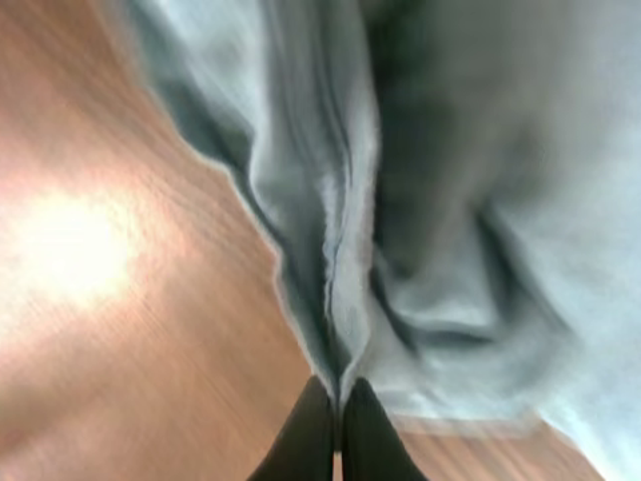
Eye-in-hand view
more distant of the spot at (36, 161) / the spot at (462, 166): the spot at (36, 161)
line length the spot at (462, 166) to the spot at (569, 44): 0.065 m
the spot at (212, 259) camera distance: 0.254 m
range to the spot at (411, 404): 0.209 m
